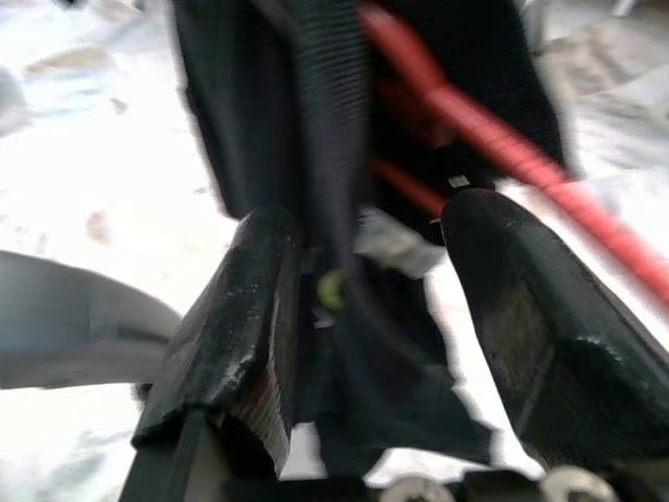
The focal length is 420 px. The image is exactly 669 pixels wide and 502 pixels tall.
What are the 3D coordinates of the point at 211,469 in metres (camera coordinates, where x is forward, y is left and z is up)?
(0.062, 0.018, -0.033)

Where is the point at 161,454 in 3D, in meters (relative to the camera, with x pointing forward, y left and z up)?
(0.063, 0.026, -0.031)

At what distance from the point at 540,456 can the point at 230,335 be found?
5.4 centimetres

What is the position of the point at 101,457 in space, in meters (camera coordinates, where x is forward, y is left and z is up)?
(0.773, 0.431, -0.393)

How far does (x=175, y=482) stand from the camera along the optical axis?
0.191 feet

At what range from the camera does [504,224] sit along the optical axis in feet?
0.244

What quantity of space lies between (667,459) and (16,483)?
1.016 m

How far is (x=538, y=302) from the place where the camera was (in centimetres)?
6.2

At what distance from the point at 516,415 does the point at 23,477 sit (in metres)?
0.994

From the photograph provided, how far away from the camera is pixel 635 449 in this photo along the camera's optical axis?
6.1 centimetres

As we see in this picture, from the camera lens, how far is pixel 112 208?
1054 millimetres

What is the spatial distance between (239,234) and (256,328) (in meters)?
0.025

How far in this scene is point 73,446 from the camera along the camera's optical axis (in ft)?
2.577

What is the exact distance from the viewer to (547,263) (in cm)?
6.4

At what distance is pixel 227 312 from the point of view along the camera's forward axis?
6.1 centimetres

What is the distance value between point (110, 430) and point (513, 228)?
3.043 feet

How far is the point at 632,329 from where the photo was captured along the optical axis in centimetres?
6.0
